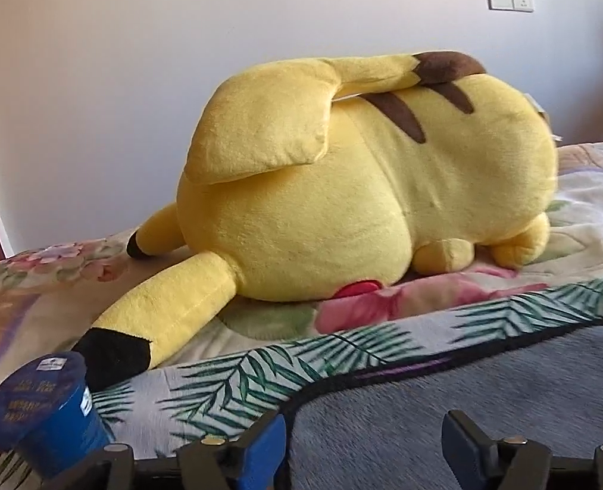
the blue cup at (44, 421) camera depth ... 174 mm.
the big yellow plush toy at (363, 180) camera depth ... 371 mm.
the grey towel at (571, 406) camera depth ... 183 mm.
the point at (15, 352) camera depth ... 372 mm.
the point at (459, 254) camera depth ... 394 mm.
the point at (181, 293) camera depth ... 331 mm.
